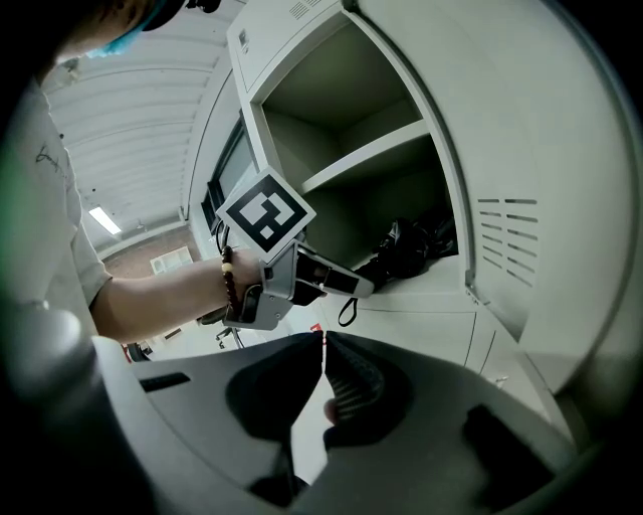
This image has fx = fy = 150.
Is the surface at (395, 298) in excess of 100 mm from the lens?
yes

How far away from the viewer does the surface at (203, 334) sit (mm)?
approx. 2426 mm

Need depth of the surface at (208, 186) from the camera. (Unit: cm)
approx. 226.0 cm

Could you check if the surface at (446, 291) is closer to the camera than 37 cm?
yes

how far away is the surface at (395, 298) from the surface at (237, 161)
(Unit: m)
approx. 2.375 m

